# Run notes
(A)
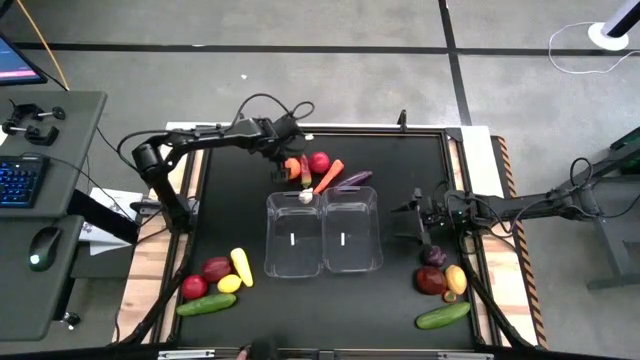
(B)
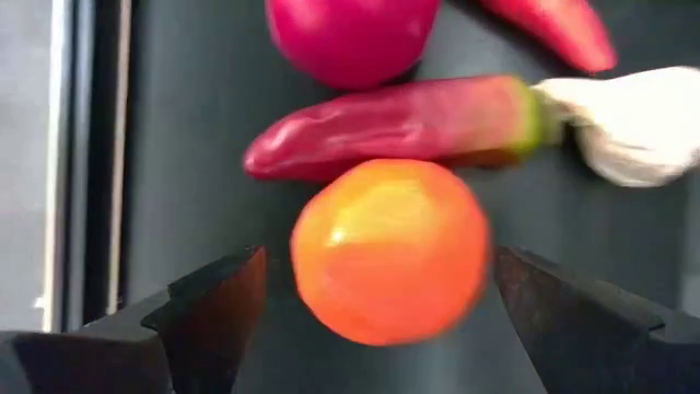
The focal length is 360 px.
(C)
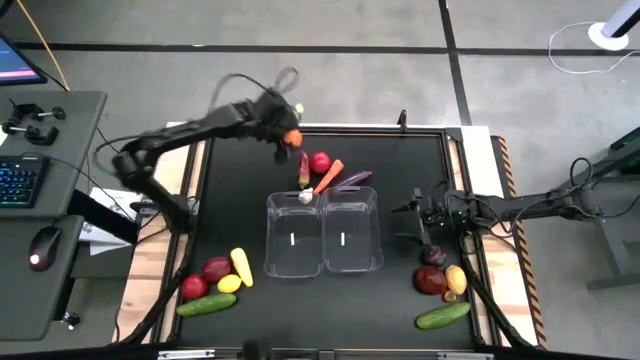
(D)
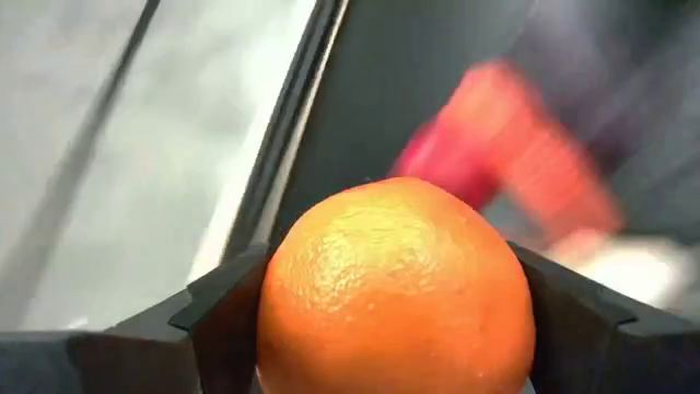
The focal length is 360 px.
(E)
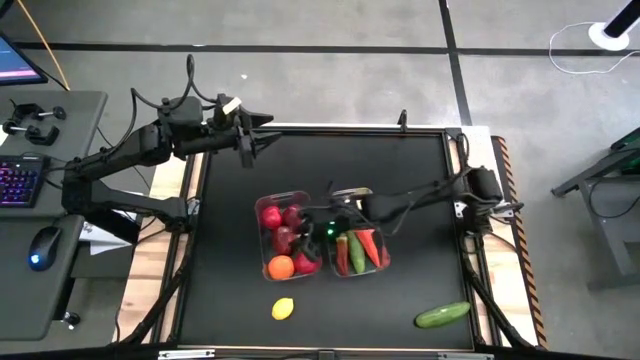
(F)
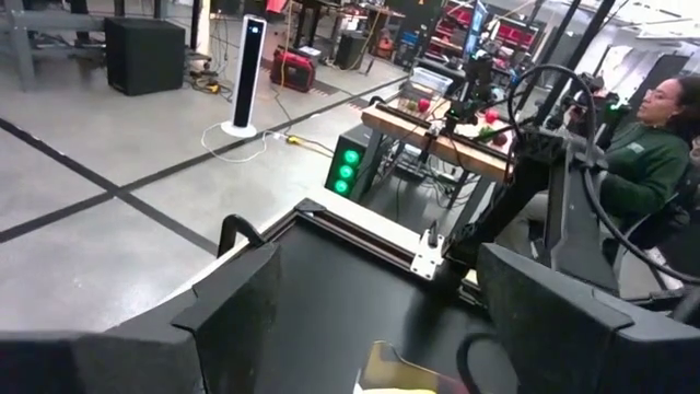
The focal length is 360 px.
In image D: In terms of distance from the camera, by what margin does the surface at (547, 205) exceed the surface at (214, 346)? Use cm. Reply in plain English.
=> From the viewpoint, the surface at (547, 205) is farther than the surface at (214, 346) by approximately 18.1 cm.
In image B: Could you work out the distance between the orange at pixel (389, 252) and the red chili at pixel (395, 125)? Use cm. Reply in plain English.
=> The 3D distance between the orange at pixel (389, 252) and the red chili at pixel (395, 125) comes to 5.8 cm.
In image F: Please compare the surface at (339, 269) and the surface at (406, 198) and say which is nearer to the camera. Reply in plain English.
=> Between the surface at (339, 269) and the surface at (406, 198), the one that comes first in depth is the surface at (339, 269).
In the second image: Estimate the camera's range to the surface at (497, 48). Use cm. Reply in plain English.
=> The surface at (497, 48) is at a depth of 16.5 cm.
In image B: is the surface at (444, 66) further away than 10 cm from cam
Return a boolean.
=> True
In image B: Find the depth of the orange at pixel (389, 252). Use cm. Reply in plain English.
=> The orange at pixel (389, 252) sits 10.9 cm from the camera.
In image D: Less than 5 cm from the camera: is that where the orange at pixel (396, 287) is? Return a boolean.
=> False
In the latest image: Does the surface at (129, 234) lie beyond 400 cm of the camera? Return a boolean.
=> False
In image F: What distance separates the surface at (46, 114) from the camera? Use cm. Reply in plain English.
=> The surface at (46, 114) sits 248.8 cm from the camera.
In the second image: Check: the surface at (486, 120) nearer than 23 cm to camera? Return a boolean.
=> True
